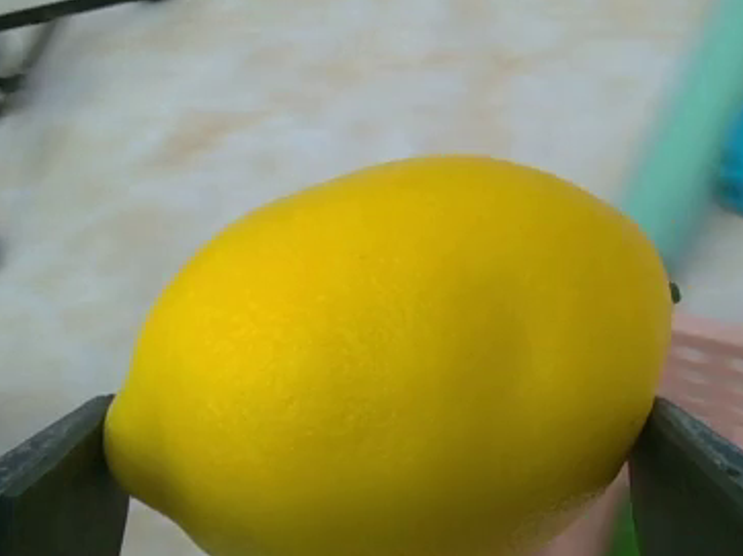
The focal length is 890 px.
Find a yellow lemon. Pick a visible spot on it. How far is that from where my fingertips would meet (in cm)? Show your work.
Where the fingertips would meet: at (385, 418), depth ≈ 14.9 cm
Yellow lemon: at (390, 372), depth ≈ 10.6 cm
Ahead = object depth - fingertip depth = 10.6 - 14.9 = -4.3 cm
Right of the fingertips ≈ 0.2 cm
Down from the fingertips ≈ -1.1 cm
Straight-line distance = sqrt(ahead^2 + right^2 + down^2) = sqrt((-4.3)^2 + 0.2^2 + (-1.1)^2) = 4.4 cm
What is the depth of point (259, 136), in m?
0.45
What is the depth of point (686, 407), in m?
0.29
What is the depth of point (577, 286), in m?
0.12
